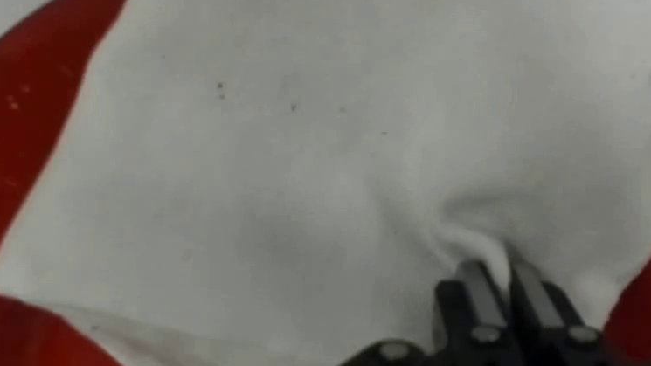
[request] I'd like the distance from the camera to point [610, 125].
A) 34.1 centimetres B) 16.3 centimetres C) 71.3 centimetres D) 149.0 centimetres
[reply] B
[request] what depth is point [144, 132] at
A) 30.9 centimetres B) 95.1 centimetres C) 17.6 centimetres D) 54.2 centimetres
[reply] C
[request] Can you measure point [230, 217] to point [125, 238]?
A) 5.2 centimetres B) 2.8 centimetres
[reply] B
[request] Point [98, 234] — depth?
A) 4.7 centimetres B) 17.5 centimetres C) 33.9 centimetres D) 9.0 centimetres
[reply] B
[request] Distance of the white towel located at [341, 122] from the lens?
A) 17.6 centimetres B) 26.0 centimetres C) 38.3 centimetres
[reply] A
